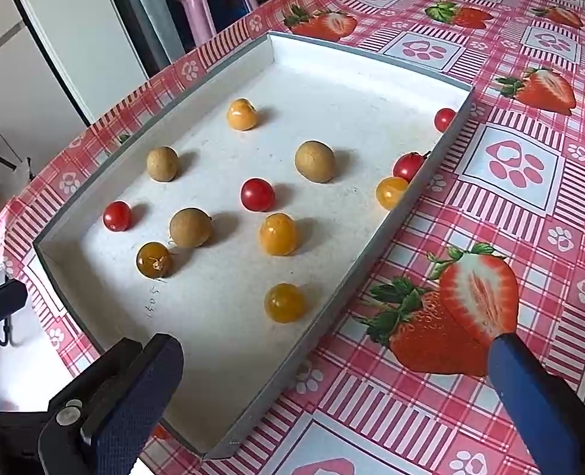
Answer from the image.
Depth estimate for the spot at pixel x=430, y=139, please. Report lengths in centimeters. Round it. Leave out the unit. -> 25
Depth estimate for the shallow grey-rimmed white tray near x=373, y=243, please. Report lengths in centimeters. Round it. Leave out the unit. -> 18
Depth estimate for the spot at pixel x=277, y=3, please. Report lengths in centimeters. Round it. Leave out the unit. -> 35
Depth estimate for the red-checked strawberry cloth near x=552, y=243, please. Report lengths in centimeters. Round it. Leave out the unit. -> 19
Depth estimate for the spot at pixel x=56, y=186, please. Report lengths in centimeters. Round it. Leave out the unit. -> 26
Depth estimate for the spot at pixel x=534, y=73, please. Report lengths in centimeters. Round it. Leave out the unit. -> 28
